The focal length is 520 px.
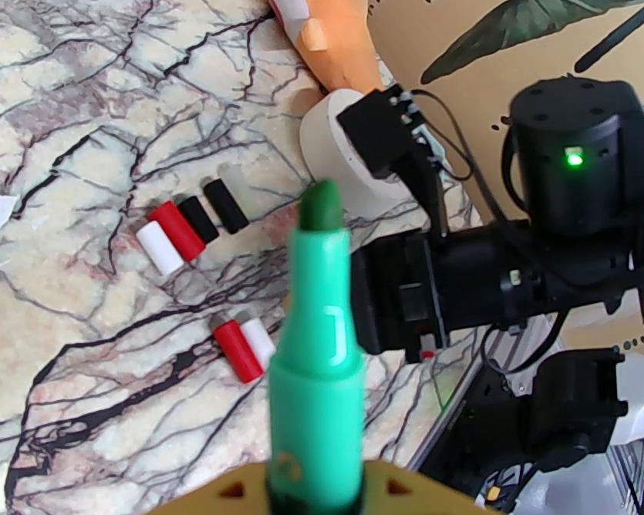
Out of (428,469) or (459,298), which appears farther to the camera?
(428,469)

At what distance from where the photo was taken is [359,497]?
0.077m

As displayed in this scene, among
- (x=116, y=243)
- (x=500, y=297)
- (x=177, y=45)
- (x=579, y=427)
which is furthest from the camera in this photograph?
(x=177, y=45)

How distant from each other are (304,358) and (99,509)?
215 mm

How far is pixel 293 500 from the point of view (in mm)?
74

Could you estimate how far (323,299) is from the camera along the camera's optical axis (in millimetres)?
71

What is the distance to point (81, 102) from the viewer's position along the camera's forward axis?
0.975 feet

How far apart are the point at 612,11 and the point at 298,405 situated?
2.081 feet

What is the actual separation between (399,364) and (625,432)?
19.8cm

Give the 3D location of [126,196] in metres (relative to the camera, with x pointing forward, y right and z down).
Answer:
(0.299, -0.120, -0.037)

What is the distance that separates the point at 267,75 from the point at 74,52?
0.185 m

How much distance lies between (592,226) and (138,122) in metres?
0.285

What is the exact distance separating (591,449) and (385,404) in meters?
0.173

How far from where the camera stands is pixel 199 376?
28.9cm

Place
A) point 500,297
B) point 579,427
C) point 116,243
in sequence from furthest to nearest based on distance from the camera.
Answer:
point 579,427, point 116,243, point 500,297

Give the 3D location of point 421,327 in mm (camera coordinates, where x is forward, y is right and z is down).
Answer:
(258, 50, 36)

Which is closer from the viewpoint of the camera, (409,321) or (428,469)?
(409,321)

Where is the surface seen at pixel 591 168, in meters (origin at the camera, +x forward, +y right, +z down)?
(0.203, 0.120, -0.038)

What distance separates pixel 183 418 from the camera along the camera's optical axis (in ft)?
0.890

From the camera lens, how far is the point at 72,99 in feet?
0.963

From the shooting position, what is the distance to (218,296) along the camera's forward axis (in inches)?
12.63

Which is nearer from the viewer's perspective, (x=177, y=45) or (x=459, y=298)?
(x=459, y=298)

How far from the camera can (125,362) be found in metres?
0.260
